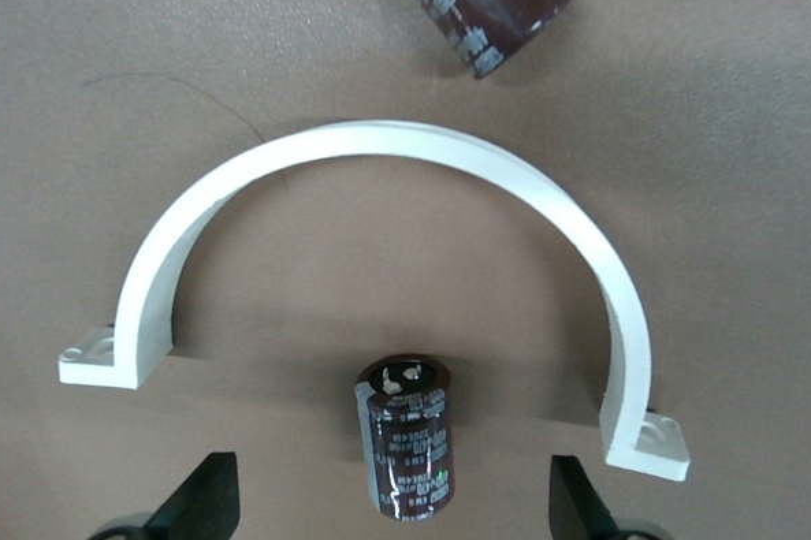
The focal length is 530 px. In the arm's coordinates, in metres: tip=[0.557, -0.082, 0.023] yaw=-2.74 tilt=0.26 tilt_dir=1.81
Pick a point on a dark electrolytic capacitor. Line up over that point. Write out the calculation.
Dark electrolytic capacitor: pixel (408, 449)
Where the gripper would land: (394, 480)
Error right in the image ≈ 0.005 m
Error up in the image ≈ 0.012 m
Image right, in the arm's axes = (cos(yaw), sin(yaw)) = (cos(-2.74), sin(-2.74)) = (-0.920, -0.391)
Image up, in the arm's axes = (-sin(yaw), cos(yaw)) = (0.391, -0.920)
Move = error right * image right + error up * image up = 0.005 * (-0.920, -0.391) + 0.012 * (0.391, -0.920) = (0.000, -0.013) m
Target = tip + move = (0.557, -0.082) + (0.000, -0.013) = (0.557, -0.095) m
Distance to move = sqrt(0.000^2 + (-0.013)^2) = 0.013 m
Lined up before moving (within 0.02 m)? 0.013 < 0.02, so yes
